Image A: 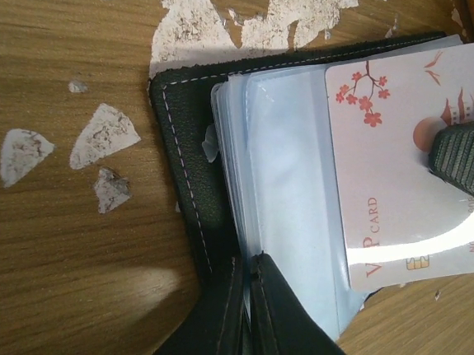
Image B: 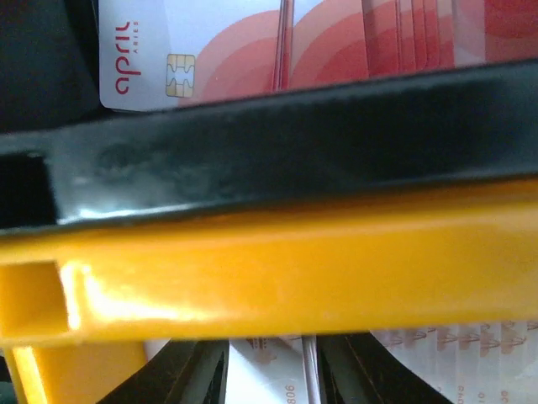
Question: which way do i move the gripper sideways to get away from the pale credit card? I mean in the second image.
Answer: right

